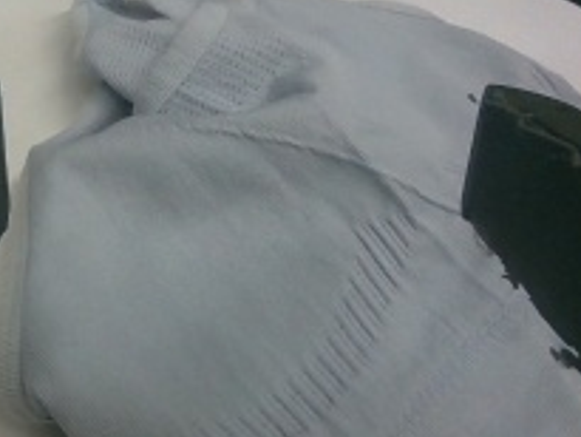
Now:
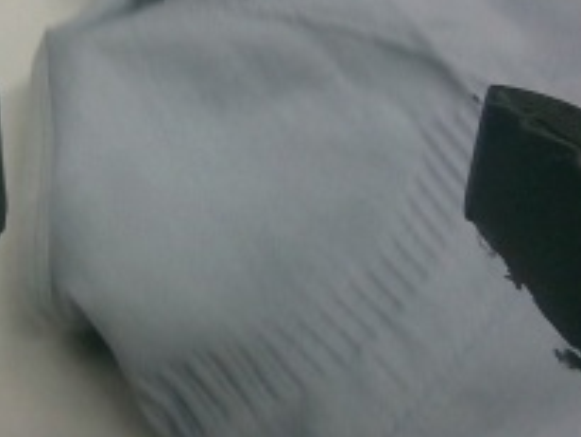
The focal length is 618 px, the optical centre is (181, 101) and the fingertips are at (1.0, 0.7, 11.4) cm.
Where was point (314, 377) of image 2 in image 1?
out of view
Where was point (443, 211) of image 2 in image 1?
[373, 308]
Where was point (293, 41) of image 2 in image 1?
[239, 154]
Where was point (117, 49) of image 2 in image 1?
[85, 165]
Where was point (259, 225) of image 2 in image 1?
[209, 325]
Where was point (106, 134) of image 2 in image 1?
[74, 244]
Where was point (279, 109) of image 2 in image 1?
[228, 217]
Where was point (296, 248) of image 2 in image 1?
[241, 346]
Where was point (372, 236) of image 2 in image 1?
[310, 334]
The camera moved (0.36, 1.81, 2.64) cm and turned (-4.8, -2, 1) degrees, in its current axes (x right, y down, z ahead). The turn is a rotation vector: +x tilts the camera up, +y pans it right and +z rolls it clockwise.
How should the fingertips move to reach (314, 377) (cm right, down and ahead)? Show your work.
In image 1: out of view, so can't triangulate
Estimated depth ≈ 14.7 cm
Right of the camera = (x − centre x) × depth / focal length = (314 − 181) × 14.7 / 618 = 3.2 cm
Down from the camera = (y − centre y) × depth / focal length = (377 − 101) × 14.7 / 618 = 6.6 cm
From the fingertips = (right, down, depth) − fingertips = (3.2, 6.6, 14.7) − (1.0, 0.7, 11.4) = (2.2, 5.9, 3.3) cm
Is that point where the fingertips would close? no
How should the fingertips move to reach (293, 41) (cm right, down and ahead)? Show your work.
In image 1: (239, 154)
Lens distortion: small
With the camera's turn undone = (239, 154) rotated by (4.8, 2, -1) degrees = (261, 101)
Shift in y = 101 − 41 = 60 px
Pixels from centre = 101 − 101 = 0 px
Depth = (focal length × move down − pixels from centre × move ahead) / shift = (618 × 1.81 − 0 × 2.64) / 60 = (1118.58 − 0) / 60 = 1118.58 / 60 = 18.6 cm
Right of the camera = (x − centre x) × depth / focal length = (293 − 181) × 18.6 / 618 = 3.4 cm
Down from the camera = (y − centre y) × depth / focal length = (41 − 101) × 18.6 / 618 = -1.8 cm
From the fingertips = (right, down, depth) − fingertips = (3.4, -1.8, 18.6) − (1.0, 0.7, 11.4) = (2.4, -2.5, 7.2) cm
Is that point where the fingertips would close? no
